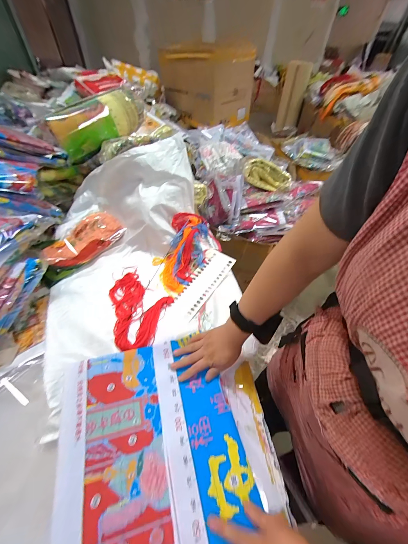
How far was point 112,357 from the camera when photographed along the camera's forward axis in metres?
0.487

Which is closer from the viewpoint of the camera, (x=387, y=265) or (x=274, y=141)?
(x=387, y=265)

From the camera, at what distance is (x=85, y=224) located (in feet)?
2.241

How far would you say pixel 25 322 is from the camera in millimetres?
528

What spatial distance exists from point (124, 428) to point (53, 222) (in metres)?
0.627

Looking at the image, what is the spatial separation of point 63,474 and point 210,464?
0.800 ft

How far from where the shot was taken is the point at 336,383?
0.262 meters

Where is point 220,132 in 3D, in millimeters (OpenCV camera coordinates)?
(127, -1096, 1743)

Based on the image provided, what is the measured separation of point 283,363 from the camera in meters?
0.465

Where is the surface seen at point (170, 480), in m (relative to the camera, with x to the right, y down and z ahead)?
(-0.056, 0.349, 0.371)

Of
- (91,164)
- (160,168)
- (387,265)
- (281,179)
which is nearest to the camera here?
(387,265)

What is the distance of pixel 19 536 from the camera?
323 millimetres

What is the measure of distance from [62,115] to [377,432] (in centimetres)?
93.6

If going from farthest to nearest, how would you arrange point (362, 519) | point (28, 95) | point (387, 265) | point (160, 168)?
point (28, 95) → point (160, 168) → point (362, 519) → point (387, 265)

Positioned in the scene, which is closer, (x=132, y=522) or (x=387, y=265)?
(x=387, y=265)

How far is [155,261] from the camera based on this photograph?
2.327ft

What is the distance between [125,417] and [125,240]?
0.490 m

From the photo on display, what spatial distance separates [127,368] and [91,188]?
57.0 centimetres

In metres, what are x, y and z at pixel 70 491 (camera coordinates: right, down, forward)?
(-0.214, 0.351, 0.356)

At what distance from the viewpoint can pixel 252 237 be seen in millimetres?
1120

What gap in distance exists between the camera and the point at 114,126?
77.4 cm

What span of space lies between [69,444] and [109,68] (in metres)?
1.998

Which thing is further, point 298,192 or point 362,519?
point 298,192
